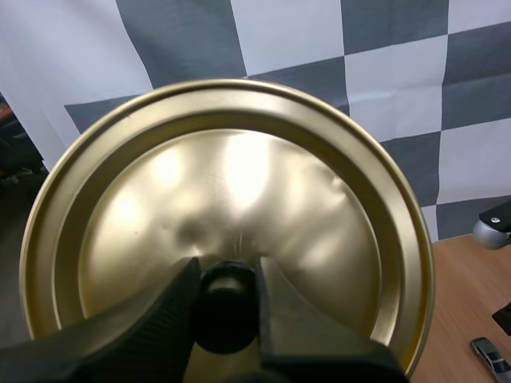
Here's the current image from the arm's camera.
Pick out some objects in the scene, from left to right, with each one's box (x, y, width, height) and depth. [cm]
checkered cloth: [0, 0, 511, 240]; 50.6 cm
black plastic part: [191, 262, 67, 92]; 10.8 cm

